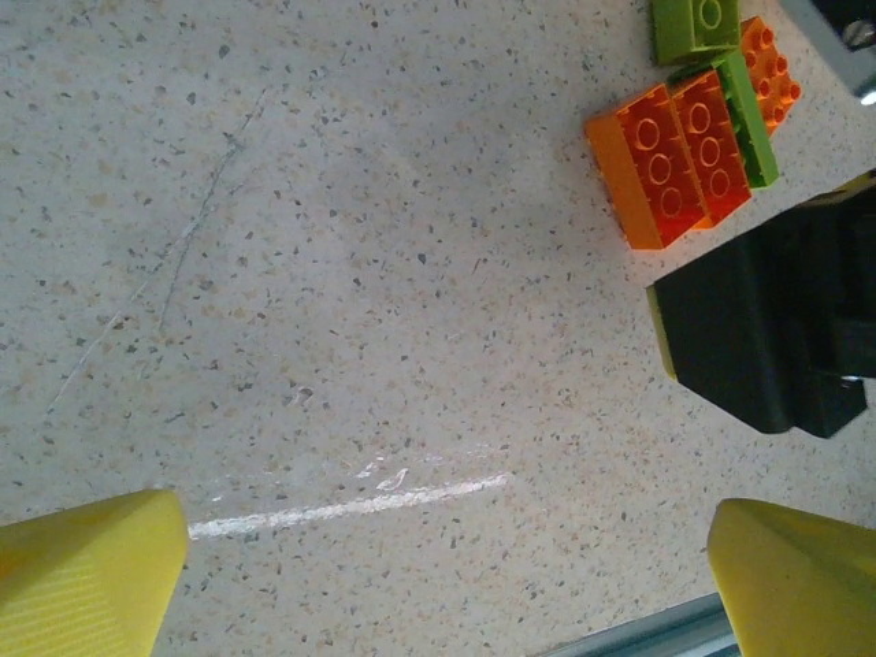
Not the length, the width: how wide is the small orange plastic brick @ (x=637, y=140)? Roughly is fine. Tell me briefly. 4 centimetres
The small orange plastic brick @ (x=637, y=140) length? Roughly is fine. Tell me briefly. Best guess, 6 centimetres.
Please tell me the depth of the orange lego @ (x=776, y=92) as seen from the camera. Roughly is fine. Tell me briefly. 26 centimetres from the camera.
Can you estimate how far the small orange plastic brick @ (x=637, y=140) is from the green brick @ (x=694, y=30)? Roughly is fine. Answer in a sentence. My estimate is 6 centimetres.
